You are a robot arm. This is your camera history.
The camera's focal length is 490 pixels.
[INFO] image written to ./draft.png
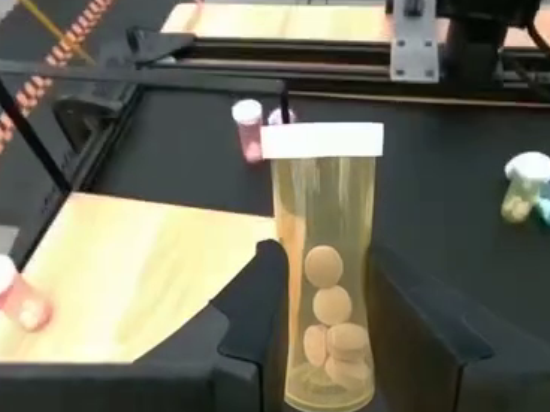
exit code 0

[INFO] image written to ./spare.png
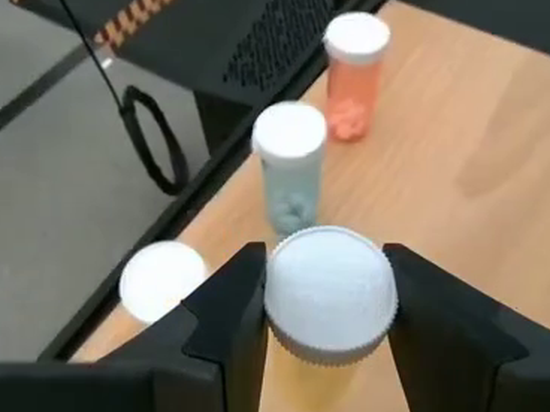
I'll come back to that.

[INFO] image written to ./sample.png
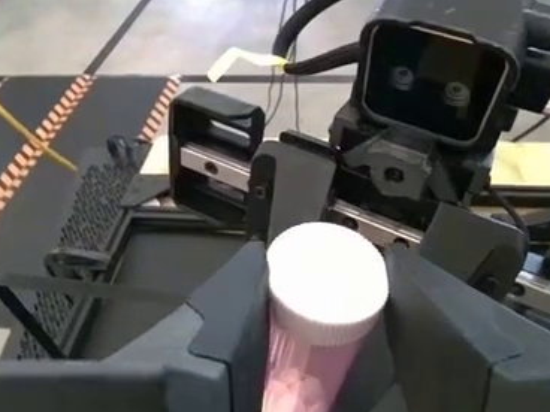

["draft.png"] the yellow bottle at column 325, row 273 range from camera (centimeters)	10.4
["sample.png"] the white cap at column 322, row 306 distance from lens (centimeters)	9.3
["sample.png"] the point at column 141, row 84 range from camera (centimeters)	255.9
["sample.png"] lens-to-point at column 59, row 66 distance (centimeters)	277.8
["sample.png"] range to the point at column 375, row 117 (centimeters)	17.2
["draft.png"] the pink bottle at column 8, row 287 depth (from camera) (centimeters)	29.7
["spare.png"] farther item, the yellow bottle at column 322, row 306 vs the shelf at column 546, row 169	shelf
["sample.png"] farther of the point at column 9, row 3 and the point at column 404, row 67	point at column 9, row 3
